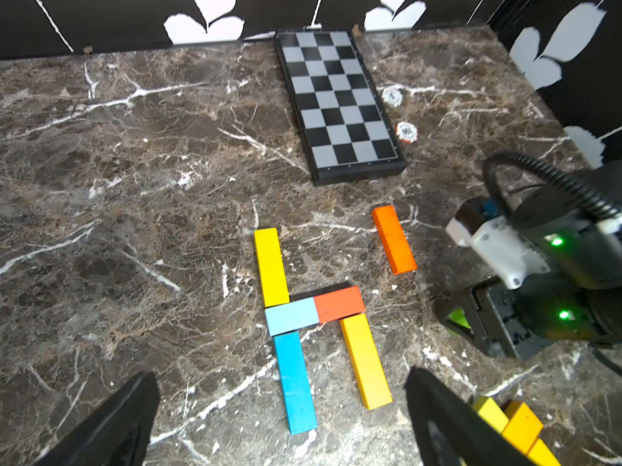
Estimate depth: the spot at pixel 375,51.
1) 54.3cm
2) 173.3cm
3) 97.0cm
1

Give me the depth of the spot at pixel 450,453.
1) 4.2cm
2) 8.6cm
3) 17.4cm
2

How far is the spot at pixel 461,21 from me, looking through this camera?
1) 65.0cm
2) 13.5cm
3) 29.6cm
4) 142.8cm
1

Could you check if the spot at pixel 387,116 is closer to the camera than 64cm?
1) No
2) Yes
2

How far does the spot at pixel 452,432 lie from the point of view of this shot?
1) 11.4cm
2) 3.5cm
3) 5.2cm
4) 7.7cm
4

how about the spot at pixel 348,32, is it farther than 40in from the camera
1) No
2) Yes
1

